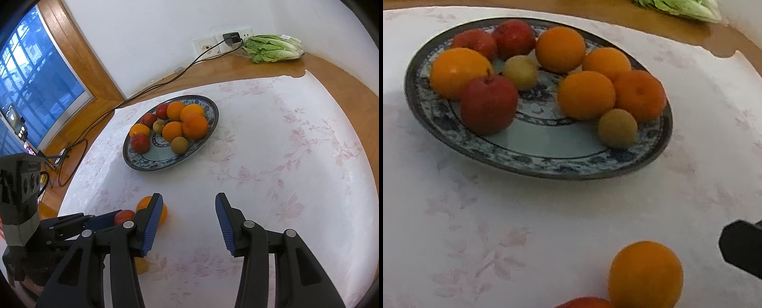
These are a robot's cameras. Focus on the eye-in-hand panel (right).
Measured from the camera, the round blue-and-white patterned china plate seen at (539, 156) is 6.8 inches away.
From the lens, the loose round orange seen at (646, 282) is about 4.5 inches away.
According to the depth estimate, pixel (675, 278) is 4.7 inches from the camera.
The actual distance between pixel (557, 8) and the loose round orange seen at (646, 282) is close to 13.4 inches.
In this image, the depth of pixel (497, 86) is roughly 6.3 inches.
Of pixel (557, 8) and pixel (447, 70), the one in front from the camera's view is pixel (447, 70).
